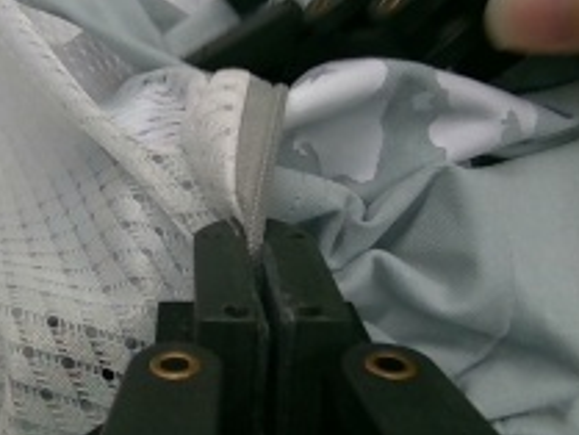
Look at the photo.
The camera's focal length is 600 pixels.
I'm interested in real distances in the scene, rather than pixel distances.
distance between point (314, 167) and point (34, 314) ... 7 centimeters
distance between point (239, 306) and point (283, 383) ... 1 centimeter
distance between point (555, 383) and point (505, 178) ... 5 centimeters
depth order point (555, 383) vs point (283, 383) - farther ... point (555, 383)
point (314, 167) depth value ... 14 centimeters
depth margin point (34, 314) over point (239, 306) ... 3 centimeters
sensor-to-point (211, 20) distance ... 22 centimeters
